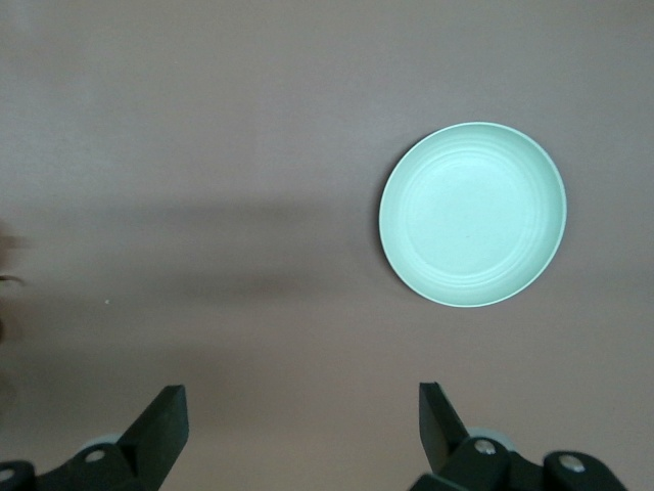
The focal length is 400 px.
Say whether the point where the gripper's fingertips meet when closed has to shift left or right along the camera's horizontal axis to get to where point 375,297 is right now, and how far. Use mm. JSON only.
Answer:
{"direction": "right", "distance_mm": 72}

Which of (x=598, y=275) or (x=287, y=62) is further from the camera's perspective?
(x=598, y=275)

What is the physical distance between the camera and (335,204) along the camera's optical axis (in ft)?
1.65

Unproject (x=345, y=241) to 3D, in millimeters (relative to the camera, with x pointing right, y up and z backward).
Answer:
(21, 7, -510)

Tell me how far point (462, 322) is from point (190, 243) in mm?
373

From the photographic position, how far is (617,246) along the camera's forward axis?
19.81 inches

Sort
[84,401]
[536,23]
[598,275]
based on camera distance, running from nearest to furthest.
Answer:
1. [536,23]
2. [598,275]
3. [84,401]

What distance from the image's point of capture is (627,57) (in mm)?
464

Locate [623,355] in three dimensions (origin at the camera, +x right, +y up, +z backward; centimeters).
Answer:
(39.8, -14.6, -52.9)

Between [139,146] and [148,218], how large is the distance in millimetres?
90

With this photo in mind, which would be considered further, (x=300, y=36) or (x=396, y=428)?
(x=396, y=428)

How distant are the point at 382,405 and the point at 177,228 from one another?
0.37 m

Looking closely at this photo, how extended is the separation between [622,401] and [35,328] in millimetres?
818

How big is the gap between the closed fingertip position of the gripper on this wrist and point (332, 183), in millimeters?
362

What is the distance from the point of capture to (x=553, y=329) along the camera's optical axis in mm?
525

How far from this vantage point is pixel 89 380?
0.55 m

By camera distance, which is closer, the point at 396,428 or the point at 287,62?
the point at 287,62

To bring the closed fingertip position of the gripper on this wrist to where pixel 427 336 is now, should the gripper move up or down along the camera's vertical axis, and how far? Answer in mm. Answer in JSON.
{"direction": "down", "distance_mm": 59}

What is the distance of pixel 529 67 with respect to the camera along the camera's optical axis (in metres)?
0.47

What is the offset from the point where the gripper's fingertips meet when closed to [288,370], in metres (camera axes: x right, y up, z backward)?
(-0.045, -0.110, -0.380)

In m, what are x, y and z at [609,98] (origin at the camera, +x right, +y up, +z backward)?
(0.338, 0.179, -0.472)

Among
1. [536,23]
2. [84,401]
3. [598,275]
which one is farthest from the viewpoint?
[84,401]

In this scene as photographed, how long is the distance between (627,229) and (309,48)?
1.506 ft

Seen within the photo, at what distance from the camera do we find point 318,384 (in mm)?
546

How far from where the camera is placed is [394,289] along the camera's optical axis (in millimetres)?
520

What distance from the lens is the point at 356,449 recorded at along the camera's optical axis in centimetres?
56.3

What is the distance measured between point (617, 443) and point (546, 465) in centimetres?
61.7
